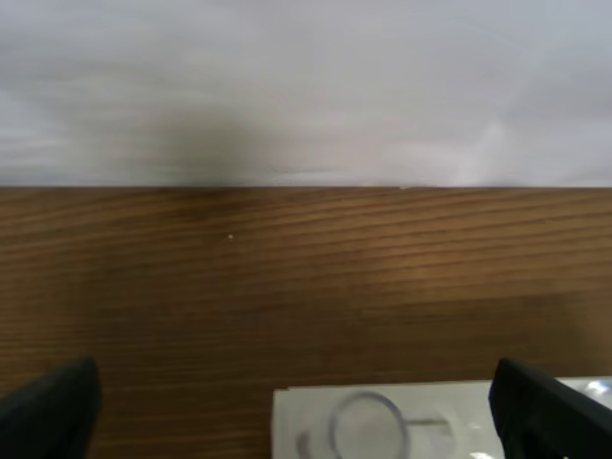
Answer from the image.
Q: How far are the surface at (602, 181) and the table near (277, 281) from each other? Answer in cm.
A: 23.5 cm
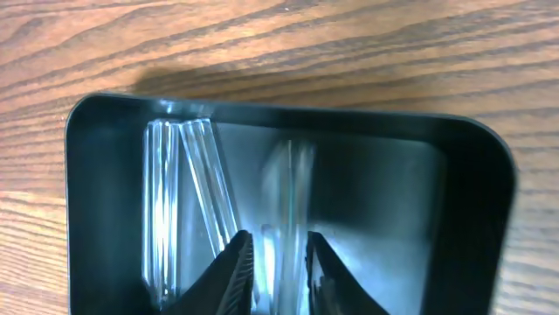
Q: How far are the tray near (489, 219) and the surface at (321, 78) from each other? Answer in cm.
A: 9.3 cm
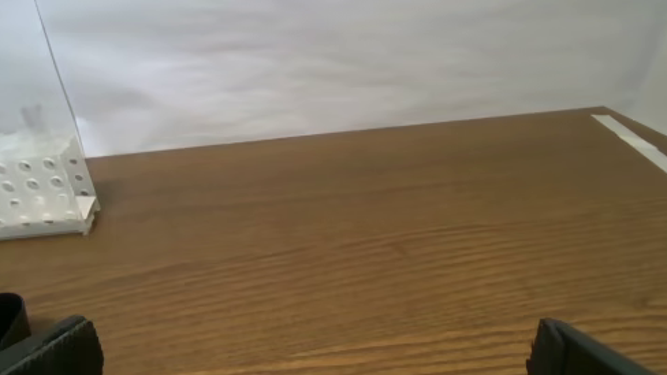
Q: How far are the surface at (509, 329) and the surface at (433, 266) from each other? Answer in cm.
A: 8.3 cm
